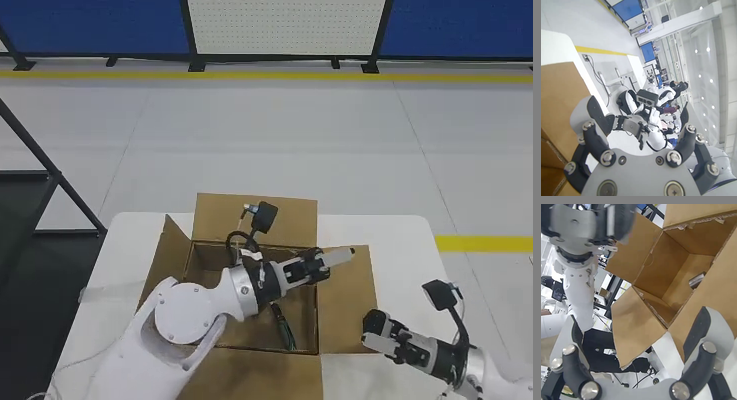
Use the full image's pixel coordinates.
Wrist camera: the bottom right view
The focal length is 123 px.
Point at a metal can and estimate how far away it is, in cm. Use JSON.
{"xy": [696, 280], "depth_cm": 37.9}
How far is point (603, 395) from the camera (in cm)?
5.7
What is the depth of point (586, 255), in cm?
22.5
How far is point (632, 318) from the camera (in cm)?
32.2
